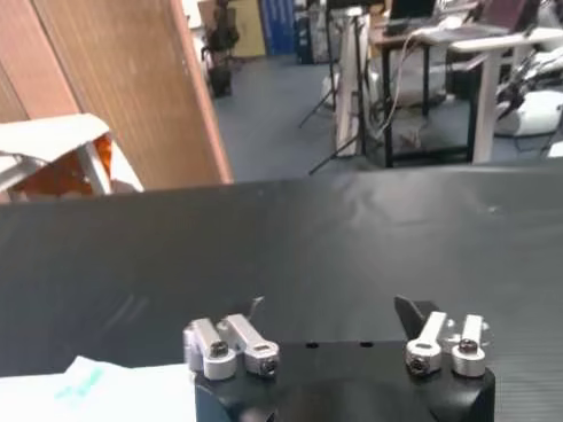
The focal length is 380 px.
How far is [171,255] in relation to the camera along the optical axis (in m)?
0.425

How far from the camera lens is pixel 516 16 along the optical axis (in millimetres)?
1240

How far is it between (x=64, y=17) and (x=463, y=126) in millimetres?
2511

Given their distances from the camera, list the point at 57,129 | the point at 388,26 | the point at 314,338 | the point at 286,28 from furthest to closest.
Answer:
the point at 286,28, the point at 388,26, the point at 57,129, the point at 314,338

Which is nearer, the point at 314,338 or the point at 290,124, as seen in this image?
the point at 314,338

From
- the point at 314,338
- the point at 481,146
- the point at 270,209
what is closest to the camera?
the point at 314,338

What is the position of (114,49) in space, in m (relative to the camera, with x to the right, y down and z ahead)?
(-0.715, -0.691, 1.691)

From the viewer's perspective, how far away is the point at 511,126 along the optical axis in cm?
235.9

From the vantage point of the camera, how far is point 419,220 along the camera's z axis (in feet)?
1.289

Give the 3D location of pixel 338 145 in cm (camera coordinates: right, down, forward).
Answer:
(39.6, -44.9, 256.8)

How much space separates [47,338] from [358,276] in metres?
0.280

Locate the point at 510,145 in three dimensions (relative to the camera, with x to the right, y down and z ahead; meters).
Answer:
(1.490, -0.428, 2.330)

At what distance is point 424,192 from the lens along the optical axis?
17.39 inches

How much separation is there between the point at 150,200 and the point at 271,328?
1.067 feet

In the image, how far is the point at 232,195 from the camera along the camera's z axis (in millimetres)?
520

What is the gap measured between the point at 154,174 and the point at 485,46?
5.069ft

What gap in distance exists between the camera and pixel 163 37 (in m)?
1.745

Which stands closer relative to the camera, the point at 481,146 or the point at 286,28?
the point at 481,146

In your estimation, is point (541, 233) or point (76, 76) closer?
point (541, 233)

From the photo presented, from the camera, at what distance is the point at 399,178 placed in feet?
1.579

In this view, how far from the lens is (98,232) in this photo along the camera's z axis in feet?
1.639

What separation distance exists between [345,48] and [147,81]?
1165 mm

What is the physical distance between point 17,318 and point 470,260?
428 mm
